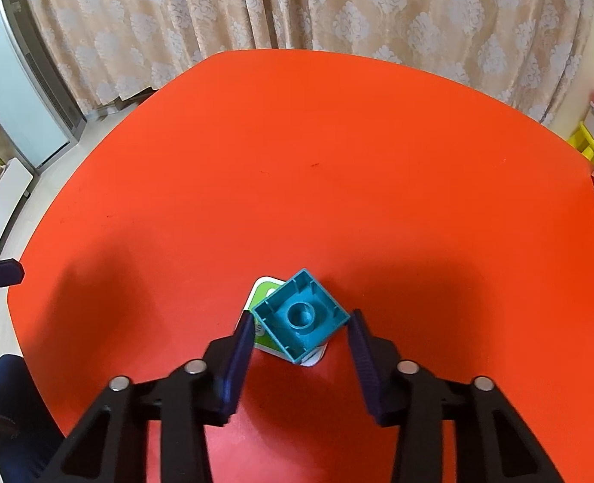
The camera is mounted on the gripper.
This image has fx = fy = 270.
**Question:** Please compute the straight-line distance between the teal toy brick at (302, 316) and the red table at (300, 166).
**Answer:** roughly 4.7 inches

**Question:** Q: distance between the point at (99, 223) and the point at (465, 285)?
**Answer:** roughly 11.5 inches

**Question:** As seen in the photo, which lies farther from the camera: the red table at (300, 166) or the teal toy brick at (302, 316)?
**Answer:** the red table

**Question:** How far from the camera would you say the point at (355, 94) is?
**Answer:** roughly 9.5 inches

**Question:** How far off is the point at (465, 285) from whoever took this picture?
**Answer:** roughly 5.3 inches

